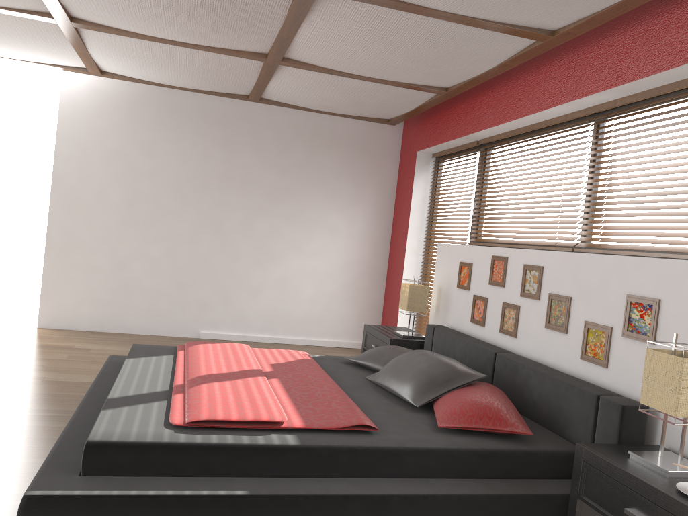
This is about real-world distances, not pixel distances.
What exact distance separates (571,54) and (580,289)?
148 centimetres

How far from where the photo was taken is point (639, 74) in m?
3.02

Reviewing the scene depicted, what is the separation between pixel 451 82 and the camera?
4.38 m

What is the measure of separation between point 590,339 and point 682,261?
0.66 metres

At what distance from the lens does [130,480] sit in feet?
6.98

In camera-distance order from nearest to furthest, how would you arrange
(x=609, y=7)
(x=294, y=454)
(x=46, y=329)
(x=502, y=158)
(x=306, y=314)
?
1. (x=294, y=454)
2. (x=609, y=7)
3. (x=502, y=158)
4. (x=46, y=329)
5. (x=306, y=314)

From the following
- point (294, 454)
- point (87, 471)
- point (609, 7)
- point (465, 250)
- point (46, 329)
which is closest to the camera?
point (87, 471)

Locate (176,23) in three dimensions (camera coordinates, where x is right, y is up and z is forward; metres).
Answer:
(-1.02, 1.42, 3.61)

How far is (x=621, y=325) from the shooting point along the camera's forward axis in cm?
282

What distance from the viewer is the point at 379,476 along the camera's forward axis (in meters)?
2.41

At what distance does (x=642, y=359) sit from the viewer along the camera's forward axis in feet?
8.76

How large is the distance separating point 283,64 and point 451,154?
199 cm

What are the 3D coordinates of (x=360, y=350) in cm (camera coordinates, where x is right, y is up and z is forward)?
(17, -98, 633)

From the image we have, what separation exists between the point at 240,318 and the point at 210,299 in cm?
37

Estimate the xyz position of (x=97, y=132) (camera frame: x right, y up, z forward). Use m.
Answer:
(-2.35, 1.20, 5.66)

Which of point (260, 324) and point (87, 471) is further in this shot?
point (260, 324)

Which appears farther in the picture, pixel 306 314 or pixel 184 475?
pixel 306 314

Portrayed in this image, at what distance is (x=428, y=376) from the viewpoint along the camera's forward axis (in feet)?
10.2

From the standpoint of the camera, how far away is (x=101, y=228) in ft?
18.8

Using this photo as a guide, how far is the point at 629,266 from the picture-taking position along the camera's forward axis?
9.20ft

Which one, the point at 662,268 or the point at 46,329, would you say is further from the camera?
the point at 46,329

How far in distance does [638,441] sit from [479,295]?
1.76 meters

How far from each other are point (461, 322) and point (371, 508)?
7.77 feet
